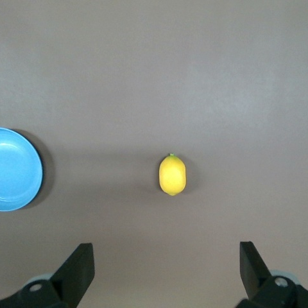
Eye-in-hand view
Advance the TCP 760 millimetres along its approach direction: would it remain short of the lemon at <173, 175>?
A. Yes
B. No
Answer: B
